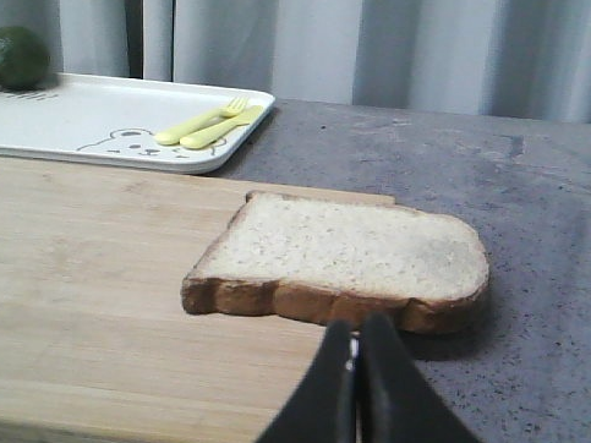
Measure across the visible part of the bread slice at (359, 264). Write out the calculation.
Real size ≈ 13.5 cm
Opposite edges: (206, 250), (487, 277)
Size in pixels = √((487 − 206)² + (277 − 250)²) = 282 px
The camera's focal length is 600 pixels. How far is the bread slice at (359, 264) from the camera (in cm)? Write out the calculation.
Distance from the camera = focal length × real size / size in pixels = 600 × 13.5 / 282 = 28.7 cm
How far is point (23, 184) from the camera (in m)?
0.392
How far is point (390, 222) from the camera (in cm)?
33.6
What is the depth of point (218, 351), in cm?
24.6
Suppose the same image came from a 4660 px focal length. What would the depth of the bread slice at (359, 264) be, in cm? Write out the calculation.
Distance from the camera = focal length × real size / size in pixels = 4660 × 13.5 / 282 = 223.1 cm
